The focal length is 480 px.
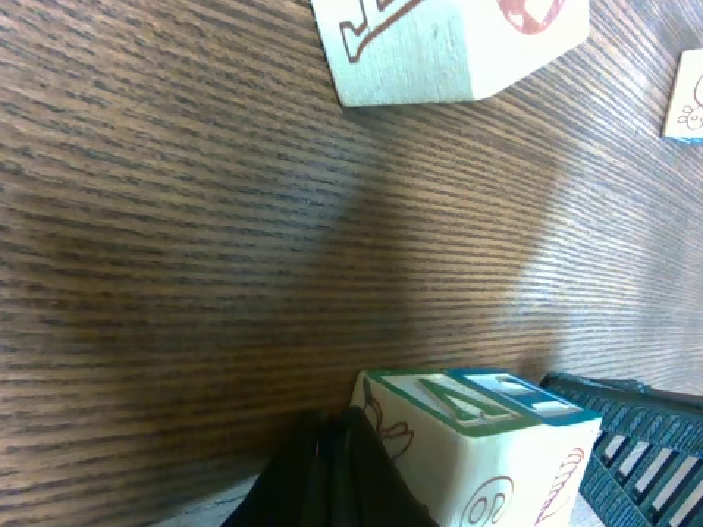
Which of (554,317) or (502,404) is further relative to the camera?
(554,317)

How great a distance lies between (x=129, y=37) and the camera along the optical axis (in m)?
0.061

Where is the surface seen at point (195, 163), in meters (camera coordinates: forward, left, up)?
(0.071, 0.023, 0.015)

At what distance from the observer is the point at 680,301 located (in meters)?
0.252

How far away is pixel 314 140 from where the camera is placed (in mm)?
83

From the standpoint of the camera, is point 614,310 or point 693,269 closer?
point 614,310

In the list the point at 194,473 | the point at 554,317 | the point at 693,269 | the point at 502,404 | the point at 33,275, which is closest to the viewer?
the point at 33,275

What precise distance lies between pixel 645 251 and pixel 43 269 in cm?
21.4

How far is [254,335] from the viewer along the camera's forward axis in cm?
8.5

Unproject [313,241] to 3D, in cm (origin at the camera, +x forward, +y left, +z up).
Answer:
(8.8, 0.7, 0.4)

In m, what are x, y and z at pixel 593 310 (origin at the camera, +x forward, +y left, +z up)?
(0.181, -0.090, -0.017)

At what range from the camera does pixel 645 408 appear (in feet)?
0.405

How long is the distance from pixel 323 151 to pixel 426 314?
0.050 meters

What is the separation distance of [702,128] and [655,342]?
112 millimetres

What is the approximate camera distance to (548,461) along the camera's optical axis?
10.3cm

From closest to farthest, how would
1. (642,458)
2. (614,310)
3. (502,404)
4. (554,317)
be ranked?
(502,404) < (642,458) < (554,317) < (614,310)

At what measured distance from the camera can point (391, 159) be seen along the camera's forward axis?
0.316 ft

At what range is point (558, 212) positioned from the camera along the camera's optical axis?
145 mm

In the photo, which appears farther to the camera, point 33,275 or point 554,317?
point 554,317

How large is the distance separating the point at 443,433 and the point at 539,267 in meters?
0.078

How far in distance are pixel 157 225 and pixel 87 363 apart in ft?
0.073

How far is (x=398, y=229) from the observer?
0.335 ft
